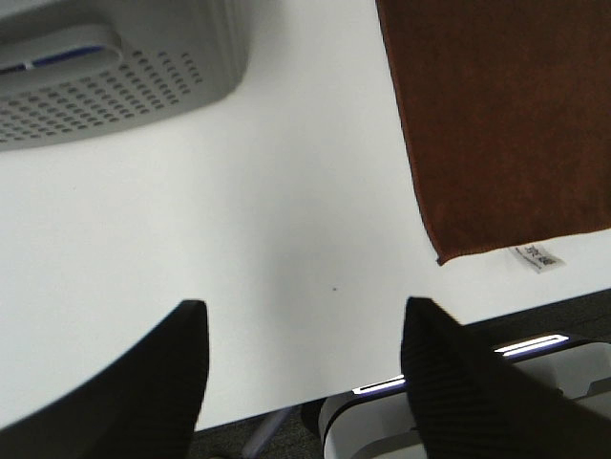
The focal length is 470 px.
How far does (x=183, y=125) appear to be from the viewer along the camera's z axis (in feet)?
1.165

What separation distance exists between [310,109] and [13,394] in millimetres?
290

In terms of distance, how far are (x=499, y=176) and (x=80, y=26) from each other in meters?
0.293

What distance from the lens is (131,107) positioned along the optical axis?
29.9cm

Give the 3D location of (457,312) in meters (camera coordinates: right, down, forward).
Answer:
(0.112, 0.075, 0.344)

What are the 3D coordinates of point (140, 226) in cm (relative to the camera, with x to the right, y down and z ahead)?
(-11.9, 1.3, 34.4)

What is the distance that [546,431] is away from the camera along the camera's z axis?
0.065 metres

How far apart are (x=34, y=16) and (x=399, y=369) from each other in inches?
11.70

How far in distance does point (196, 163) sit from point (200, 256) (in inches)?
2.74

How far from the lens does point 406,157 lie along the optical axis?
358 mm

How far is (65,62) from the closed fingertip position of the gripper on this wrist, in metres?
0.179

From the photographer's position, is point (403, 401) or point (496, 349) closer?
point (403, 401)

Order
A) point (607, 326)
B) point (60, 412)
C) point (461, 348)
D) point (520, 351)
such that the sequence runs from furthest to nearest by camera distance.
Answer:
point (607, 326)
point (520, 351)
point (461, 348)
point (60, 412)

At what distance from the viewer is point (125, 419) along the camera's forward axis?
6.9cm

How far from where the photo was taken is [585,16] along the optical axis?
375mm

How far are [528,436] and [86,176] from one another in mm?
346

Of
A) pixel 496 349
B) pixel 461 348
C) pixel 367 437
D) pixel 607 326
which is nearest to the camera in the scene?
pixel 461 348

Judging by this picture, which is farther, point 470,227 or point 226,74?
point 470,227

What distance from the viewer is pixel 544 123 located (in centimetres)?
36.2

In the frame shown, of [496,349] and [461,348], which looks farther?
[496,349]

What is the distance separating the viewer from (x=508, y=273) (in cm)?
34.9

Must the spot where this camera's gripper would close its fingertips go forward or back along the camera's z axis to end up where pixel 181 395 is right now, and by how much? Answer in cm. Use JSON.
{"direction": "back", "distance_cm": 2.3}

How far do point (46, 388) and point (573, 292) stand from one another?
1.249 feet

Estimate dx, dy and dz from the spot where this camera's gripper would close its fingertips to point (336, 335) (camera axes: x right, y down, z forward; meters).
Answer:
(0.024, 0.059, 0.218)

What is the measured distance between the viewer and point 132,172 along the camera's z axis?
34.9cm

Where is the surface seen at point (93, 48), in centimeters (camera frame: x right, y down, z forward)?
(-10.0, -7.6, 22.5)

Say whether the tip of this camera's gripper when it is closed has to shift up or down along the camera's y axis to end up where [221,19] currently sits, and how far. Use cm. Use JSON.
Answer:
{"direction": "up", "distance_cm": 13.1}
